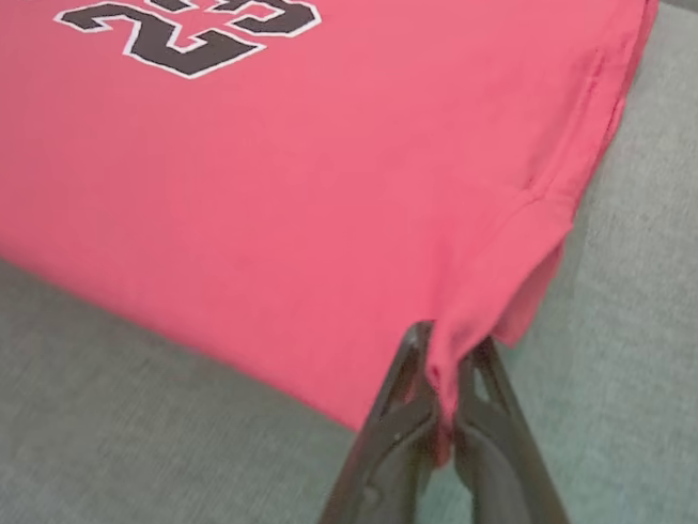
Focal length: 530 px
Input: Which one's nearer, the spot at (617, 145) or the spot at (486, 189)?
Output: The spot at (486, 189).
Input: am i right that the spot at (194, 151) is further from camera than the spot at (669, 499)
(yes/no)
Output: Yes.
Input: Is the spot at (238, 410) more than 9.3 cm from where the picture was taken? (yes/no)
Output: Yes.
Input: Report the depth value at the spot at (647, 132).
Output: 22.0 cm.
